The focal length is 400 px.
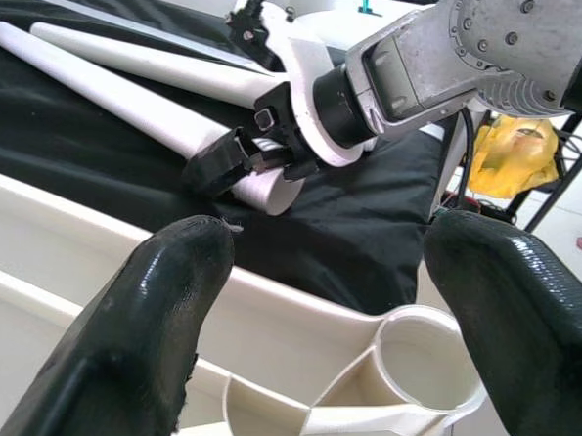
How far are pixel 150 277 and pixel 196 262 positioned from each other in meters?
0.014

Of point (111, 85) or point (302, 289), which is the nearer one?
point (302, 289)

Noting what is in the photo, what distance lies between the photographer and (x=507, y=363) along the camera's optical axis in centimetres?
7.0

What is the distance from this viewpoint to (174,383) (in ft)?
0.229

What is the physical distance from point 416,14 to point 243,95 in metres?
0.194

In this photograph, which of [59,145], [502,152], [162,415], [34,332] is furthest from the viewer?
[502,152]

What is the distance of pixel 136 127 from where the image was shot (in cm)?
34.1

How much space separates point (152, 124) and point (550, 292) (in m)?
0.316

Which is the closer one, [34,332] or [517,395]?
[517,395]

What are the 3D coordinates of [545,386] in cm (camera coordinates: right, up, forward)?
(4.0, -2.7, 6.2)

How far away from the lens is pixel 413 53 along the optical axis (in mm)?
205

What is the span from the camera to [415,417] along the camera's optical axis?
0.586 feet

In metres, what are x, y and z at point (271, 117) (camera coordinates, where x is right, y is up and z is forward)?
(-0.012, 0.061, 0.241)

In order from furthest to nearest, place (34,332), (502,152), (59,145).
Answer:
(502,152) > (59,145) > (34,332)

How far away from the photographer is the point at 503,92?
188 millimetres

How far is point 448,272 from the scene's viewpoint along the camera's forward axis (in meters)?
0.090

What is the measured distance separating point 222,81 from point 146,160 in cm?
10.6

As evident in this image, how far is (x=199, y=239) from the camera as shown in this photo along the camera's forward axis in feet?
0.278

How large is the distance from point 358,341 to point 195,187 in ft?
0.507

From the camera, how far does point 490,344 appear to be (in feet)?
0.246

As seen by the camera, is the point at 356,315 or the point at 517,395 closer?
the point at 517,395

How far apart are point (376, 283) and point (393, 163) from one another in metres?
0.152

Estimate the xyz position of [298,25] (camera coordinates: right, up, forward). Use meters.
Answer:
(0.005, 0.120, 0.245)
